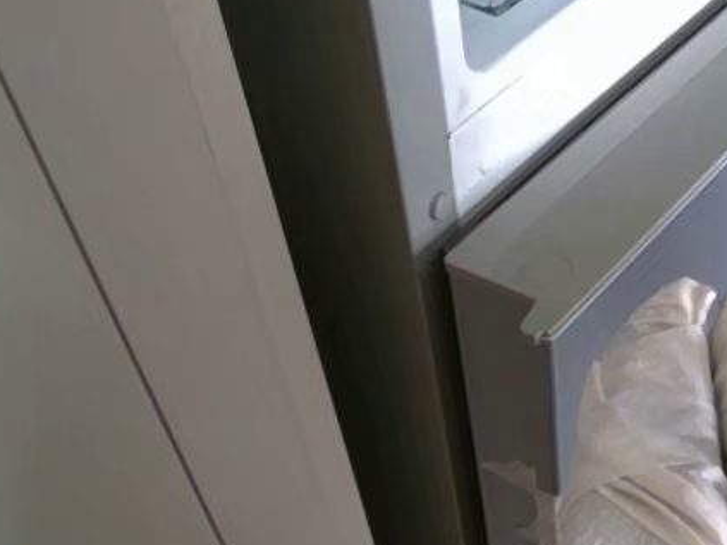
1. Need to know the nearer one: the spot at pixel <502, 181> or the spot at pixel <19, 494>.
spot at pixel <19, 494>
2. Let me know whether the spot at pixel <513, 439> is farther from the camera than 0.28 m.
yes
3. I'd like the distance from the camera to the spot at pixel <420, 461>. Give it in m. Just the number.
0.49
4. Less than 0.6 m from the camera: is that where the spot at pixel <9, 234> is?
yes
